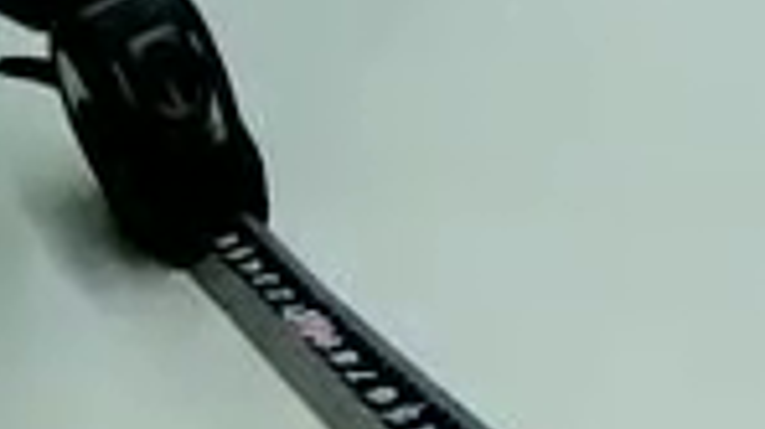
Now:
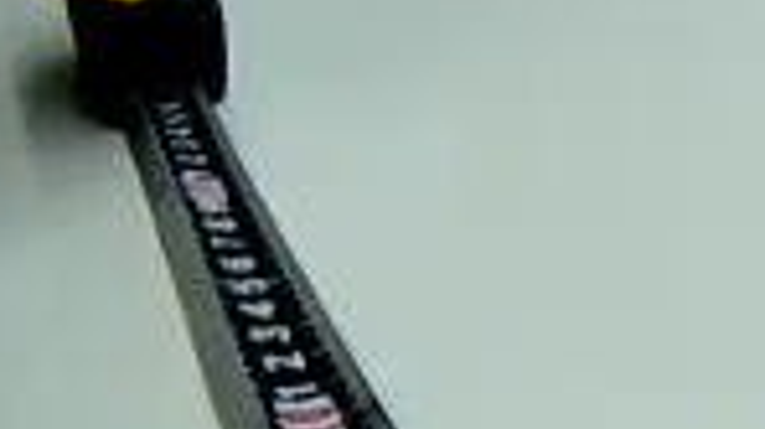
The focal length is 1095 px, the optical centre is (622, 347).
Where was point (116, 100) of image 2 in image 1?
[180, 243]
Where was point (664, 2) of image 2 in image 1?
[627, 56]
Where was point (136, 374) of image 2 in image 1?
out of view
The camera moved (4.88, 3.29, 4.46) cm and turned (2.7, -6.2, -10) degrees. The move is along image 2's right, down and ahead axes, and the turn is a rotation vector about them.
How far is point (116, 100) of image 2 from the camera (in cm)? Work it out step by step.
Match in image 1: (180, 243)
Lens distortion: too large to triangulate
Depth ≈ 29.3 cm
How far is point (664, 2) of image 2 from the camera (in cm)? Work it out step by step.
Match in image 1: (627, 56)
Lens distortion: too large to triangulate
Depth ≈ 36.3 cm
